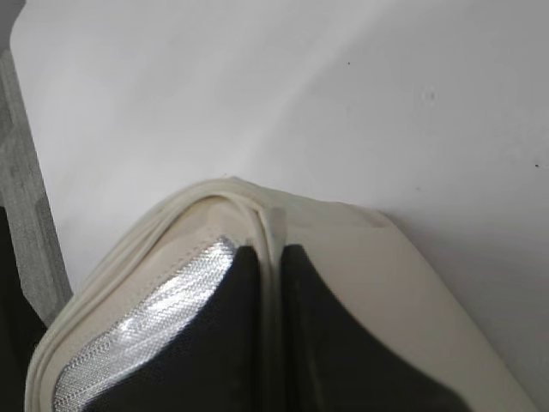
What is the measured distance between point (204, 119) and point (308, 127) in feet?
0.322

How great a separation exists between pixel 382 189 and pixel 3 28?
0.618 m

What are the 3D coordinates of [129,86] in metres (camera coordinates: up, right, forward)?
(0.099, -0.139, 0.403)

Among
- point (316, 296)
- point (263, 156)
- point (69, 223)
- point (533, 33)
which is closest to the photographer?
point (316, 296)

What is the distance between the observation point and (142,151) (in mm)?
371

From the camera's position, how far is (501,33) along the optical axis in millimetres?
222

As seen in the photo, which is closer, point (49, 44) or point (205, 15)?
point (205, 15)

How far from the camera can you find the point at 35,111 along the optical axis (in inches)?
19.67

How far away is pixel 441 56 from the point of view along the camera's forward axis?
0.237 meters

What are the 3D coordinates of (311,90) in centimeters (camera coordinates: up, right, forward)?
(6.7, 2.4, 28.3)

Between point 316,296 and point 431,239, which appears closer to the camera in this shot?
point 316,296

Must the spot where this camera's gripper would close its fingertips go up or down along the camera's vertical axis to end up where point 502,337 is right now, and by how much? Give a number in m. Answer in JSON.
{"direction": "down", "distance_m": 0.042}

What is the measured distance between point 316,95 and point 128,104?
20.5 cm

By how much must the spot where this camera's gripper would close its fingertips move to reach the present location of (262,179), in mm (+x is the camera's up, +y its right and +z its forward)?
(33, -9, 170)

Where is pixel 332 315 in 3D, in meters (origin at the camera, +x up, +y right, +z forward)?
(-0.024, 0.011, 0.081)

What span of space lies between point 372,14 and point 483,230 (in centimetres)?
15.0

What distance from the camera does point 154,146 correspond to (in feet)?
1.193

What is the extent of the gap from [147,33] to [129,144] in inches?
4.30

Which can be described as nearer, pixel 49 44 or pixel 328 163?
pixel 328 163

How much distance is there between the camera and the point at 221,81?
333 millimetres

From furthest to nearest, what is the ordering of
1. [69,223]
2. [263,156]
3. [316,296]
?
[69,223] > [263,156] > [316,296]

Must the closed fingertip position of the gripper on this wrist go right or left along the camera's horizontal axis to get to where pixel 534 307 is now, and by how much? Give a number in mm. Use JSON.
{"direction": "right", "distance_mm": 117}

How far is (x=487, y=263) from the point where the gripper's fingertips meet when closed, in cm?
13.3

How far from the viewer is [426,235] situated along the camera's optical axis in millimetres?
223

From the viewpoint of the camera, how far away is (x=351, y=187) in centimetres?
25.2

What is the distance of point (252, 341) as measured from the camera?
0.079m

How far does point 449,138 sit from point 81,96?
0.380m
